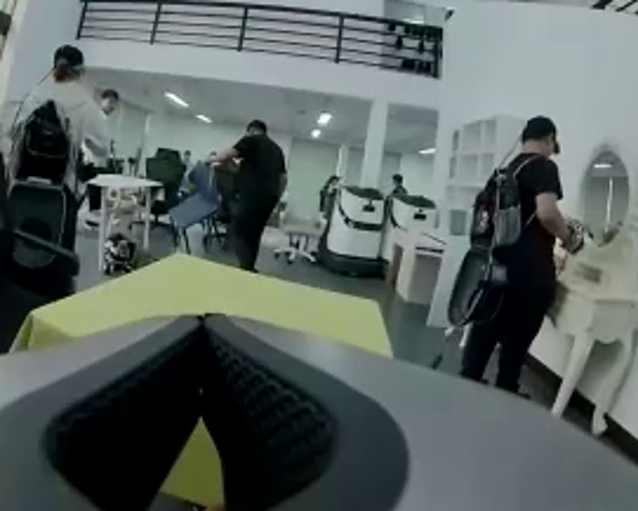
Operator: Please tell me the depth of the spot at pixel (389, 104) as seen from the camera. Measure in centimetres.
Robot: 489.1 centimetres
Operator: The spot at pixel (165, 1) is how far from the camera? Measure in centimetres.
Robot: 432.4 centimetres
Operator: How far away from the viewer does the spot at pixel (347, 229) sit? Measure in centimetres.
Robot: 445.3 centimetres
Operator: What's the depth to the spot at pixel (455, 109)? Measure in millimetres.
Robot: 4357 millimetres
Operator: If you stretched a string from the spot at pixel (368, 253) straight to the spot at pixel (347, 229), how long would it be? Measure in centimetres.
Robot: 40.4 centimetres
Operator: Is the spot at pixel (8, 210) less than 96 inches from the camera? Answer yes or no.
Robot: yes
